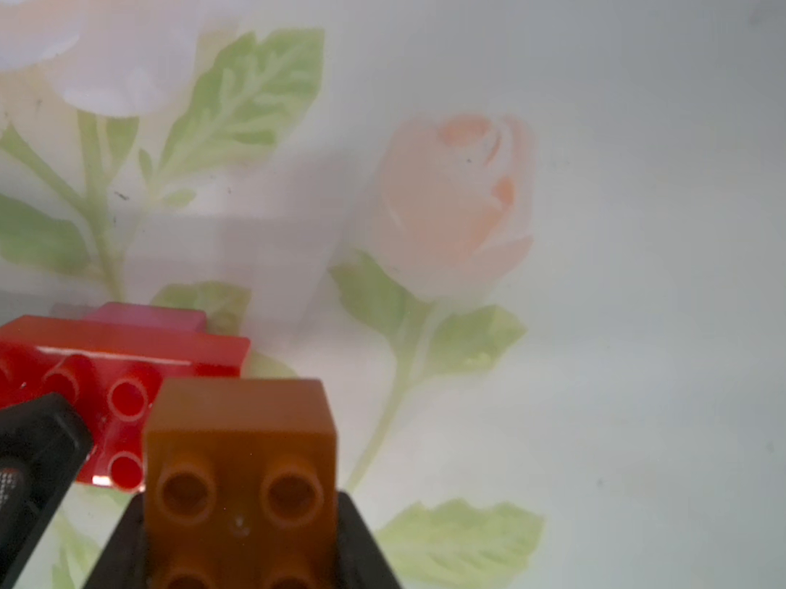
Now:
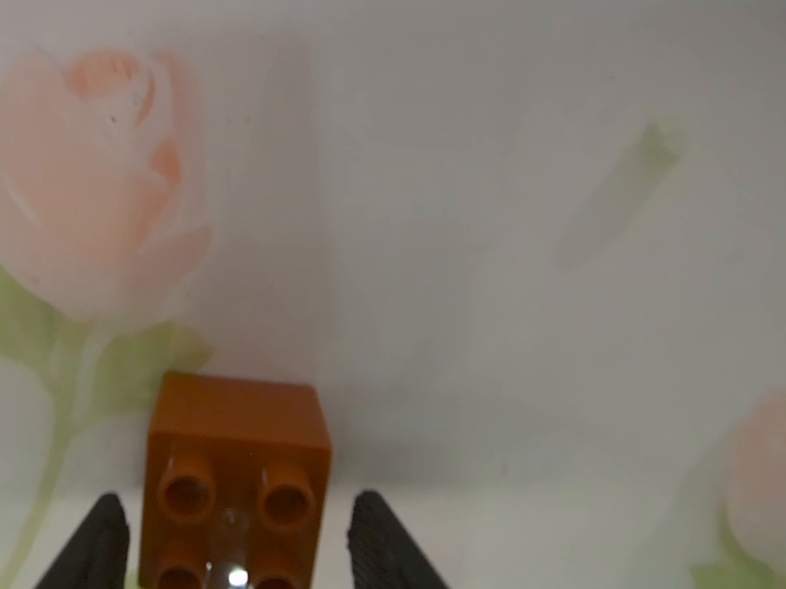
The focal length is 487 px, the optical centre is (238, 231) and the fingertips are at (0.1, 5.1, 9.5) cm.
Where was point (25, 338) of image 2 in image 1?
[383, 312]
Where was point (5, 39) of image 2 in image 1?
[400, 108]
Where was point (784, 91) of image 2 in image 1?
out of view
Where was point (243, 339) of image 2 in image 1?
[549, 322]
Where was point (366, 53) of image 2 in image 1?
[662, 117]
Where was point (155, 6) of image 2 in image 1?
[507, 86]
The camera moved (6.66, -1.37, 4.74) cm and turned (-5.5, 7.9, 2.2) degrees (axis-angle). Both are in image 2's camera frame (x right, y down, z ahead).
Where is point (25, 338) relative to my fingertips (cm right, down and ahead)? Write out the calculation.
In image 1: (383, 312)
Lens distortion: small
Corrected for the turn = (383, 312) rotated by (5.5, -7.9, -2.2) degrees = (313, 259)
Disparity in x = 313 - 25 = 288 px
Pixels from centre = 313 - 238 = 75 px
Depth = (focal length * move right - pixels from centre * move ahead) / disparity = (487 * 6.66 - 75 * 4.74) / 288 = (3243.42 - 355.5) / 288 = 2887.92 / 288 = 10.0 cm
Right of the camera: about -4.4 cm
Down from the camera: about 2.0 cm
Offset = (right, down, depth) - fingertips = (-4.4, 2.0, 10.0) - (0.1, 5.1, 9.5) = (-4.5, -3.1, 0.5) cm
Would closing now pinch that exact spot? no
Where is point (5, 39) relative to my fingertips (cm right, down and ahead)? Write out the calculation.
In image 1: (400, 108)
Lens distortion: small
Corrected for the turn = (400, 108) rotated by (5.5, -7.9, -2.2) degrees = (326, 57)
Disparity in x = 326 - 5 = 321 px
Pixels from centre = 326 - 238 = 88 px
Depth = (focal length * move right - pixels from centre * move ahead) / disparity = (487 * 6.66 - 88 * 4.74) / 321 = (3243.42 - 417.12) / 321 = 2826.3 / 321 = 8.8 cm
Right of the camera: about -4.2 cm
Down from the camera: about -3.2 cm
Offset = (right, down, depth) - fingertips = (-4.2, -3.2, 8.8) - (0.1, 5.1, 9.5) = (-4.3, -8.3, -0.7) cm
Would closing now pinch that exact spot? no
